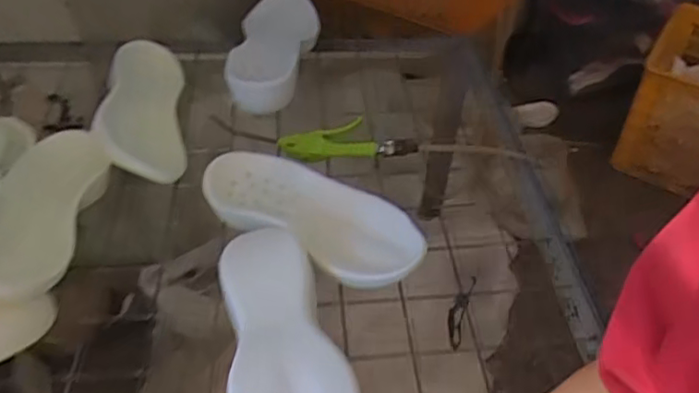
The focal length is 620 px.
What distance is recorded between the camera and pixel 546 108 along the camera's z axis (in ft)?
6.74

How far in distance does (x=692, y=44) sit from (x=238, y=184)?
1.57 m

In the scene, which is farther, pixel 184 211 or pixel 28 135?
pixel 184 211

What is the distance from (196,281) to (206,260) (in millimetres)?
46

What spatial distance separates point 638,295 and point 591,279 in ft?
4.89

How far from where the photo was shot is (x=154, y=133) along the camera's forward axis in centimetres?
77.3

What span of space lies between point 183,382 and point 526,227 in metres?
0.89

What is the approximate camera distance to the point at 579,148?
184.6cm

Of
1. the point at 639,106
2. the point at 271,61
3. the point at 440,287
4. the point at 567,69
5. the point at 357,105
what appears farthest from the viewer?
the point at 567,69

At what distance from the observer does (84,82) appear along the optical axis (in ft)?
3.50

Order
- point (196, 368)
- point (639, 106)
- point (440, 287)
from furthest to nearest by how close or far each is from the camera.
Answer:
point (639, 106) > point (196, 368) > point (440, 287)

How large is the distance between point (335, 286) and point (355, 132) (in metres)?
0.26

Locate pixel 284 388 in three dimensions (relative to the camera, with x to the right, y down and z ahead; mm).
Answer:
(-59, 175, 564)

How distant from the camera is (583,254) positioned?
163.6 centimetres

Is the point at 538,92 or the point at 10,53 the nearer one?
the point at 10,53

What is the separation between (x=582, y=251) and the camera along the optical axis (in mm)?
1632

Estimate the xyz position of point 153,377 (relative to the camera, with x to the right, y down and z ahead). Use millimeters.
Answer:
(-338, 313, 1071)

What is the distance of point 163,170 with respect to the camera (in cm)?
73.5

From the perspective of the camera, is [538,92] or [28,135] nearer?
[28,135]

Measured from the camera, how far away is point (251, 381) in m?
0.56

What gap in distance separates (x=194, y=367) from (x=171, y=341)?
6.2 centimetres

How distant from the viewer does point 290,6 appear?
1036 mm

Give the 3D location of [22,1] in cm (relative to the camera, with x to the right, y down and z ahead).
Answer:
(-85.1, -50.8, 159.8)
